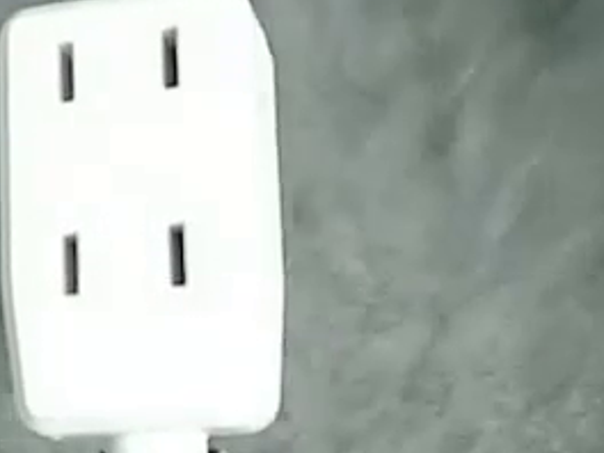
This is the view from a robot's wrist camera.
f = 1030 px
The point at (x=488, y=42) and the white outlet block at (x=138, y=213) sit about 0.085 metres from each other.
Of the white outlet block at (x=138, y=213) and the point at (x=488, y=42), the one nearer the lens is the white outlet block at (x=138, y=213).
Measured in 3D, the distance from the point at (x=385, y=72) to the point at (x=593, y=213) is 0.045 metres.
From the look of it, the point at (x=584, y=447) is 0.201 metres from the camera.
Of the point at (x=385, y=72) and the point at (x=49, y=275), the more remote from the camera is the point at (x=385, y=72).
The estimated depth of the point at (x=115, y=218) from the camera is 0.113 metres.
Measured from the camera, the point at (x=593, y=213) is 0.187 metres away.
